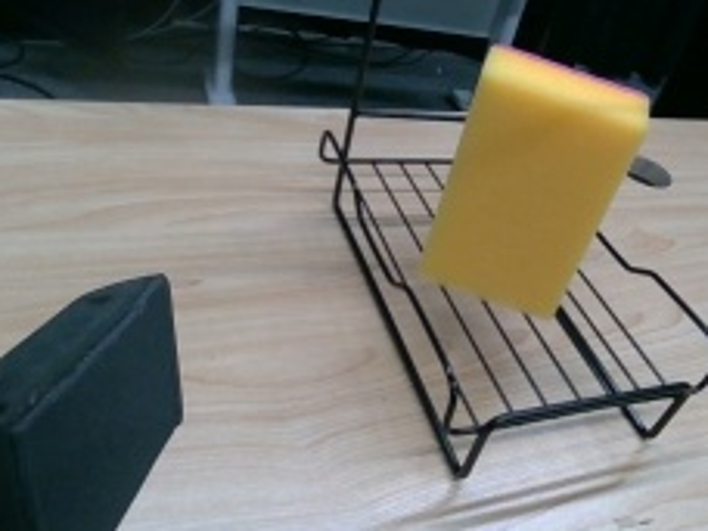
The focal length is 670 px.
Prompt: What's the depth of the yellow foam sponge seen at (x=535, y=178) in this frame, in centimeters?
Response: It's roughly 27.6 cm from the lens.

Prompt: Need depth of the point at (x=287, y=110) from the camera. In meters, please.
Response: About 0.491 m.

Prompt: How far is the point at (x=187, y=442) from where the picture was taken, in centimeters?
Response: It's roughly 27.5 cm from the lens.

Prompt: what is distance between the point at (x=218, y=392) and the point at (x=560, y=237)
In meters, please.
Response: The distance is about 0.163 m.

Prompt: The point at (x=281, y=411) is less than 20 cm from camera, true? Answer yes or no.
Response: no

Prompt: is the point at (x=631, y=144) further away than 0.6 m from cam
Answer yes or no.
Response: no

